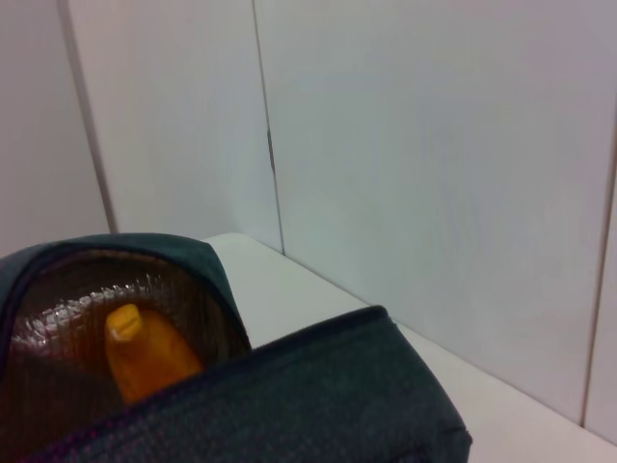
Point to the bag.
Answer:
(308, 386)

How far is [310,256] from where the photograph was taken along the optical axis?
0.637 meters

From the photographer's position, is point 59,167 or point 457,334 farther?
point 59,167

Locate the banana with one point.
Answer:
(145, 357)

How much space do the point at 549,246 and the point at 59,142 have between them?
124.0 centimetres

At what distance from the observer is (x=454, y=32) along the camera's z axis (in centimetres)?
38.8

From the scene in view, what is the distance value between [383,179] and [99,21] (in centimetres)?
66.0

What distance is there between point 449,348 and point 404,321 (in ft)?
0.176

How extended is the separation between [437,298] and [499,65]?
20.1 cm

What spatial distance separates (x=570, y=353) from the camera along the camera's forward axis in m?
0.398

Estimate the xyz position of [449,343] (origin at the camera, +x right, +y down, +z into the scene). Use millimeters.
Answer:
(114, 93, 496)

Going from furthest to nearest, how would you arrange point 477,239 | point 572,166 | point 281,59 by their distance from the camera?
1. point 281,59
2. point 477,239
3. point 572,166

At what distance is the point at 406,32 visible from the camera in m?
0.421

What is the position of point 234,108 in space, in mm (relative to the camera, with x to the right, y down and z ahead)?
(-91, -142, 662)

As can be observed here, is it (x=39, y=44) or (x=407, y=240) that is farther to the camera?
(x=39, y=44)

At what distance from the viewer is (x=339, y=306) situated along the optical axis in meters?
0.584

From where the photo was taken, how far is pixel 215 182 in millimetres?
769

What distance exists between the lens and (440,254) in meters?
0.469

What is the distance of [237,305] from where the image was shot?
0.606 meters
